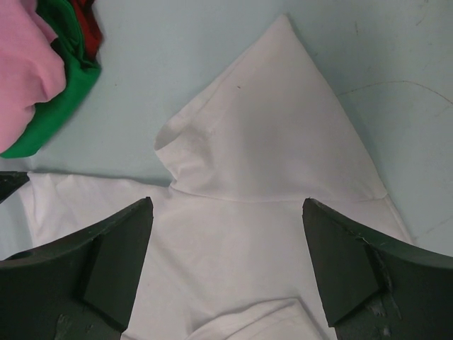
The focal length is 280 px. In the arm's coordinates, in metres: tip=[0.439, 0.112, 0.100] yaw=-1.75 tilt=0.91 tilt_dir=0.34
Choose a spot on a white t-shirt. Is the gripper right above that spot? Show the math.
White t-shirt: pixel (266, 141)
Where the gripper would land: (281, 182)
Gap right in the picture ≈ -0.012 m
Gap up in the picture ≈ 0.031 m
Picture right, in the arm's axes = (cos(yaw), sin(yaw)) = (cos(-1.75), sin(-1.75)) = (-0.178, -0.984)
Picture up, in the arm's axes = (-sin(yaw), cos(yaw)) = (0.984, -0.178)
Move = gap right × picture right + gap up × picture up = -0.012 × (-0.178, -0.984) + 0.031 × (0.984, -0.178) = (0.033, 0.006) m
Goal = tip + move = (0.439, 0.112) + (0.033, 0.006) = (0.472, 0.118) m
Distance to move = √(0.033² + 0.006²) = 0.034 m
Lined up (within 0.02 m)? 0.034 ≥ 0.02, so no
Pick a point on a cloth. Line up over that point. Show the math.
Cloth: pixel (32, 69)
Where the gripper would land: (281, 182)
Gap right in the picture ≈ -0.232 m
Gap up in the picture ≈ 0.100 m
Picture right, in the arm's axes = (cos(yaw), sin(yaw)) = (cos(-1.75), sin(-1.75)) = (-0.178, -0.984)
Picture up, in the arm's axes = (-sin(yaw), cos(yaw)) = (0.984, -0.178)
Move = gap right × picture right + gap up × picture up = -0.232 × (-0.178, -0.984) + 0.100 × (0.984, -0.178) = (0.140, 0.210) m
Goal = tip + move = (0.439, 0.112) + (0.140, 0.210) = (0.579, 0.322) m
Distance to move = √(0.140² + 0.210²) = 0.252 m
Lined up already (within 0.02 m)? 0.252 ≥ 0.02, so no
